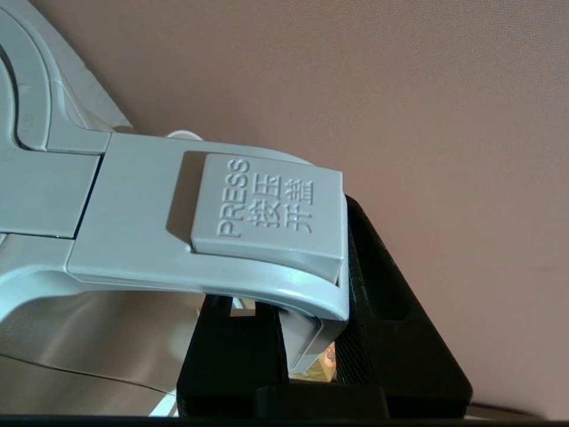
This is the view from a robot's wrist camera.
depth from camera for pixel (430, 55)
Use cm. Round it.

Roughly 27 cm

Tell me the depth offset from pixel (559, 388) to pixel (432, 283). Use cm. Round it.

Roughly -8 cm

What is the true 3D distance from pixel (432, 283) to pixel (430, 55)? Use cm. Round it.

Roughly 28 cm

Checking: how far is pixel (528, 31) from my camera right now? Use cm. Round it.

Roughly 24 cm

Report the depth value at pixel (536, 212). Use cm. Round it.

Roughly 34 cm

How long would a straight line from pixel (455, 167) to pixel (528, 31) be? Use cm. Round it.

Roughly 12 cm

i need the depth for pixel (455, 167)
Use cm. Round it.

Roughly 33 cm

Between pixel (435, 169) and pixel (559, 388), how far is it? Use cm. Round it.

Roughly 43 cm

